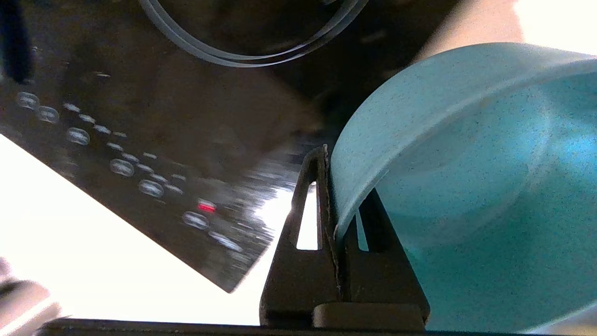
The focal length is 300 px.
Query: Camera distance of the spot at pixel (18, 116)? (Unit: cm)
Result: 27.3
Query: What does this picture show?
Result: A black gripper is at the rim of a teal bowl, next to a glossy black cooktop on a white surface.
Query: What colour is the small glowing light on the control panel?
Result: The small glowing light is red.
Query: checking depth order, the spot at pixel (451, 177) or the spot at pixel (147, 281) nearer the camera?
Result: spot at pixel (451, 177)
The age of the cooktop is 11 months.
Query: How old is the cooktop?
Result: 11 months
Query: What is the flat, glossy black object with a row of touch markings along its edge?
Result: It looks like a cooktop with touch controls.
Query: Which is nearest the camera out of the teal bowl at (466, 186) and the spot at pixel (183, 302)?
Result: teal bowl at (466, 186)
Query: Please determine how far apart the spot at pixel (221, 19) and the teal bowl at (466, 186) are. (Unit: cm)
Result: 21.2
